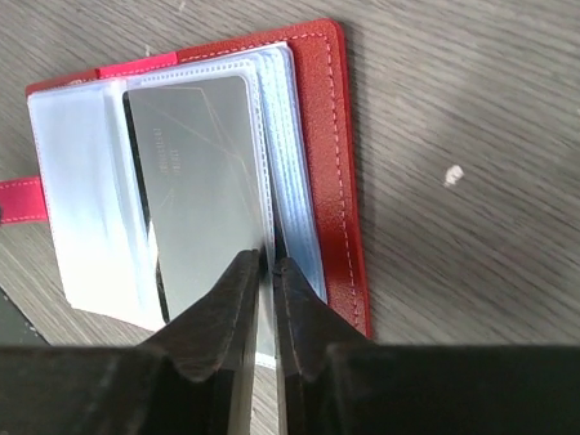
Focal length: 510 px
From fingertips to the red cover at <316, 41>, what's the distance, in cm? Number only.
6.5
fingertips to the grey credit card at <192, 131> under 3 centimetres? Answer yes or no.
no
